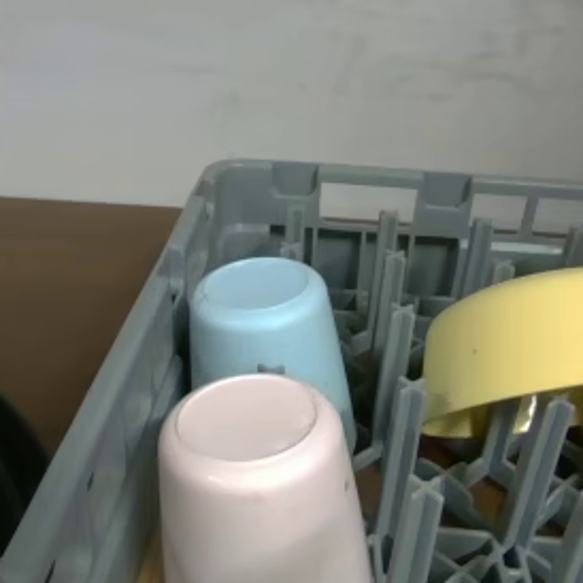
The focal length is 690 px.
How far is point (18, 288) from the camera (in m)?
0.493
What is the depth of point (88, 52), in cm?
57.4
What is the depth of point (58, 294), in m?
0.489
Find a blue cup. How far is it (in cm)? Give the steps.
Position in the image: (264, 330)
Edge pixels: (193, 362), (339, 352)
Size in the image = √((339 - 193)² + (362 - 352)²) = 146 px
Physical size ≈ 6.2 cm
Distance = focal length × physical size / size in the image = 690 × 6.2 / 146 = 29.3 cm
